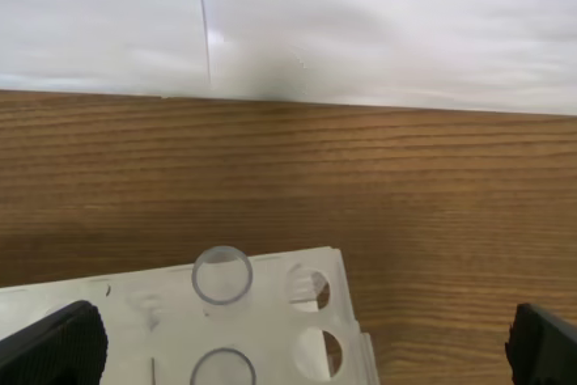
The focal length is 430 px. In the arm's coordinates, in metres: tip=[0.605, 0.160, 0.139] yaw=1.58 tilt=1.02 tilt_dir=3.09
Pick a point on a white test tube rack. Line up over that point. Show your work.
White test tube rack: pixel (268, 331)
Spot straight below the gripper: (288, 367)
Error right in the picture ≈ -0.008 m
Error up in the picture ≈ 0.012 m
Picture right, in the arm's axes = (cos(yaw), sin(yaw)) = (cos(1.58), sin(1.58)) = (-0.009, 1.000)
Picture up, in the arm's axes = (-sin(yaw), cos(yaw)) = (-1.000, -0.009)
Move = error right × picture right + error up × picture up = -0.008 × (-0.009, 1.000) + 0.012 × (-1.000, -0.009) = (-0.012, -0.008) m
Goal = tip + move = (0.605, 0.160) + (-0.012, -0.008) = (0.593, 0.152) m
Distance to move = √((-0.012)² + (-0.008)²) = 0.014 m
Lined up already (within 0.02 m)? 0.014 < 0.02, so yes
